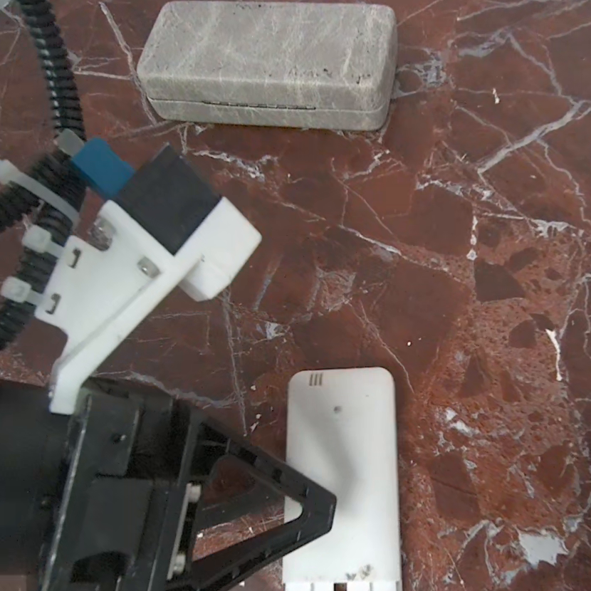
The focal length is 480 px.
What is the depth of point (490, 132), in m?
0.304
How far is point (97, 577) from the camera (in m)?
0.135
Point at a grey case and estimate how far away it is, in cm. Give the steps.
Position in the image: (255, 65)
Opposite edges: (140, 60), (394, 68)
Size in pixels = √((394 − 140)² + (68 − 60)²) = 254 px
True size ≈ 16.3 cm
Depth = focal length × true size / size in pixels = 480 × 16.3 / 254 = 30.8 cm
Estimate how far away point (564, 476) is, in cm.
23.2
